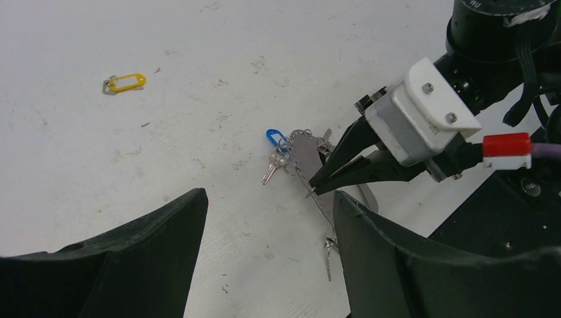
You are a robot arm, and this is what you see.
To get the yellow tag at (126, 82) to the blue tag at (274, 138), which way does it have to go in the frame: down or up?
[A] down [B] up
A

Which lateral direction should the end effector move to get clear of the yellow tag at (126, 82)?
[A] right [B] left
A

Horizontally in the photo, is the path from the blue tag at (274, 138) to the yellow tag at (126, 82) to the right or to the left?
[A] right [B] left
B

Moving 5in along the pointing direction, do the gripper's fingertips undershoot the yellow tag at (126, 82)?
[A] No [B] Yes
B

